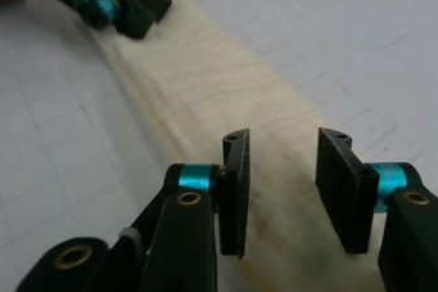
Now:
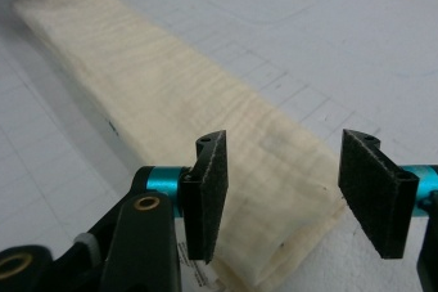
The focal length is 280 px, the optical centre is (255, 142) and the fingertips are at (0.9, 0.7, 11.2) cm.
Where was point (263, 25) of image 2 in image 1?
[359, 51]
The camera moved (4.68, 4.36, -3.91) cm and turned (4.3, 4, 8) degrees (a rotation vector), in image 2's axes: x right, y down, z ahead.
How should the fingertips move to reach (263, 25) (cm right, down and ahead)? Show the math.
Same point in image 1: (359, 51)
Lens distortion: small
Without the rotation = (359, 51) rotated by (-4.3, -4, -8) degrees = (324, 64)
Disparity in x = 324 - 263 = 61 px
Pixels from centre = 324 - 255 = 69 px
Depth = (focal length × move right - pixels from centre × move ahead) / disparity = (280 × 4.68 - 69 × (-3.91)) / 61 = (1310.4 - (-269.79)) / 61 = 1580.19 / 61 = 25.9 cm
Right of the camera = (x - centre x) × depth / focal length = (263 - 255) × 25.9 / 280 = 0.7 cm
Down from the camera = (y - centre y) × depth / focal length = (25 - 142) × 25.9 / 280 = -10.8 cm
From the fingertips = (right, down, depth) - fingertips = (0.7, -10.8, 25.9) - (0.9, 0.7, 11.2) = (-0.2, -11.5, 14.7) cm
Between the fingers? no
